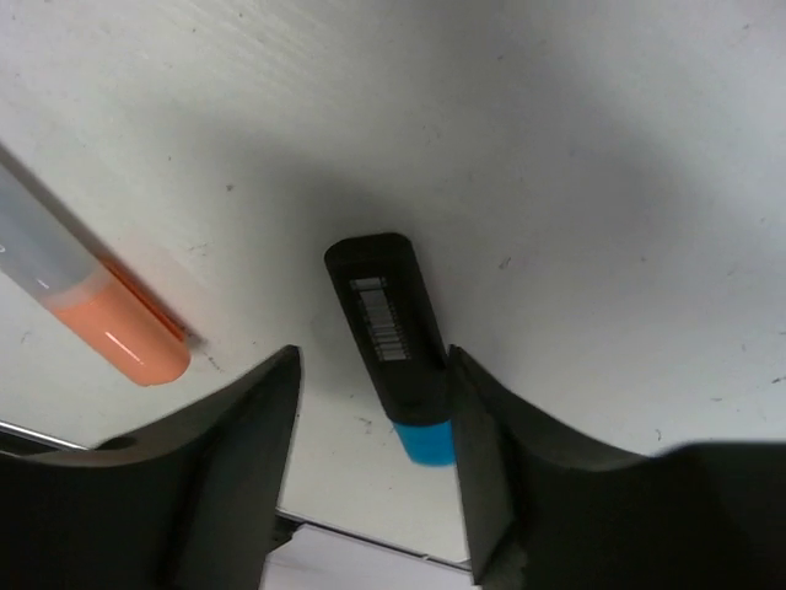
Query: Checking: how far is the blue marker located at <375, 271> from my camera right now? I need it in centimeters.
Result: 12.7 centimeters.
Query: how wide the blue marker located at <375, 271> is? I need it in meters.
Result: 0.026 meters.
